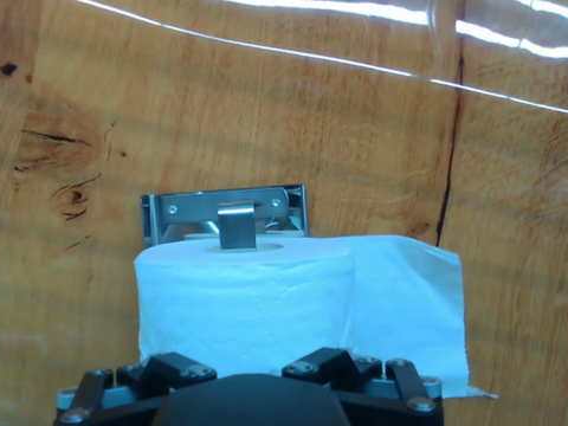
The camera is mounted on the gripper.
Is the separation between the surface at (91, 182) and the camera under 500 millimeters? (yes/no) Yes
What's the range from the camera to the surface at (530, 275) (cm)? 35.2 centimeters
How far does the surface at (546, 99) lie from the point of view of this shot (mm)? 350 millimeters
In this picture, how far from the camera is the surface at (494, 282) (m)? 0.350 meters
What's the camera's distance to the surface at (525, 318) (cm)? 35.2 centimeters
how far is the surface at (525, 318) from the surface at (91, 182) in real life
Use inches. 11.4 inches
